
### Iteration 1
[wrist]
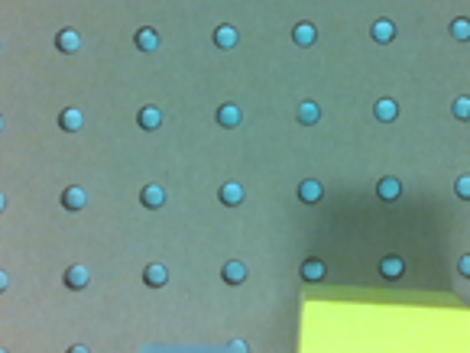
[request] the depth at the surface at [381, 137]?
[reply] about 12.3 inches
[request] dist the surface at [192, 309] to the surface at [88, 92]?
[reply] about 3.0 inches
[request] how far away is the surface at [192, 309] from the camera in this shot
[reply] about 12.6 inches
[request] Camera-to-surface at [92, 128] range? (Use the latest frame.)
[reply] about 12.5 inches

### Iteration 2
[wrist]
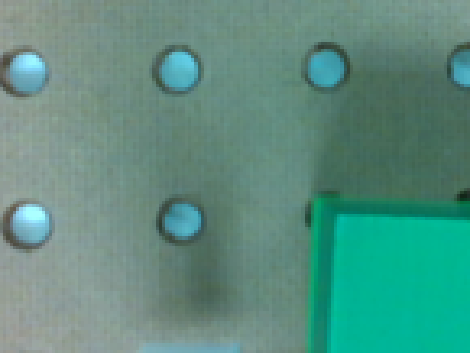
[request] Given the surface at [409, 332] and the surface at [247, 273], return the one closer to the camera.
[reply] the surface at [409, 332]
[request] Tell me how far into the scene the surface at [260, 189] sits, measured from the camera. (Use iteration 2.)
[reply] about 6.4 inches
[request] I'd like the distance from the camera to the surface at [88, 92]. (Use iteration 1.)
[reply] about 12.5 inches
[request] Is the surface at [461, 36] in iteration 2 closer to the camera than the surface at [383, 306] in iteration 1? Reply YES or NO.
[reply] YES
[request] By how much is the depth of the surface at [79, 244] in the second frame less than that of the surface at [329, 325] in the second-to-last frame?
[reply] 4.9 inches
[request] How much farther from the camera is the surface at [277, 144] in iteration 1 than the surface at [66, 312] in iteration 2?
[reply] 5.9 inches
